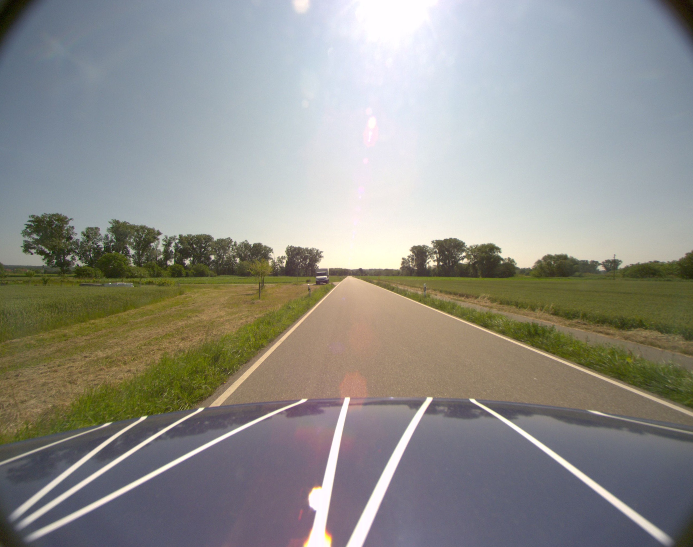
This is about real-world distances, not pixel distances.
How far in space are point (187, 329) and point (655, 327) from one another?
15868 mm

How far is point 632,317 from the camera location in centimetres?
912

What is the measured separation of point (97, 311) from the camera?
1165cm

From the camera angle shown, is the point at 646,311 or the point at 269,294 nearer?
the point at 646,311

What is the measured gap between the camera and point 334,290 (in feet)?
80.5

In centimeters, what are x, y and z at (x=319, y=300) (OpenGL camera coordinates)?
(-178, -150, -1531)

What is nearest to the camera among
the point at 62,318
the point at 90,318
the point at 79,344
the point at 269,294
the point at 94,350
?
the point at 94,350

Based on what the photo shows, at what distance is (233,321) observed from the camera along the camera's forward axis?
11.3m

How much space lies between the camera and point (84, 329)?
9634 millimetres

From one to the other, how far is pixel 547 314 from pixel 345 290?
610 inches

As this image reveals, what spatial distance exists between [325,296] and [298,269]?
24984 mm

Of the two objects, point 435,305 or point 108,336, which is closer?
point 108,336

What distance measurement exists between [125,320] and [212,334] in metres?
6.25

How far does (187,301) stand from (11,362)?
1424 cm

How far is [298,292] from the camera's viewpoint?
90.6 ft

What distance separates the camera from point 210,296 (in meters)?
23.8

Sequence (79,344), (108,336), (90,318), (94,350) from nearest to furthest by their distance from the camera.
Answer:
(94,350) → (79,344) → (108,336) → (90,318)

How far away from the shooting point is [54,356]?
6757 mm

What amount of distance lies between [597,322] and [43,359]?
17986 millimetres

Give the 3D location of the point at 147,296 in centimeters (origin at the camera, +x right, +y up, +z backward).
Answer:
(-1498, -149, -1819)

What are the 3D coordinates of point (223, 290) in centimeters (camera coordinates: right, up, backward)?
(-1730, -200, -3391)

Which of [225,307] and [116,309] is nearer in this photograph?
[116,309]

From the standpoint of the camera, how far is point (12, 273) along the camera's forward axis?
4865 centimetres
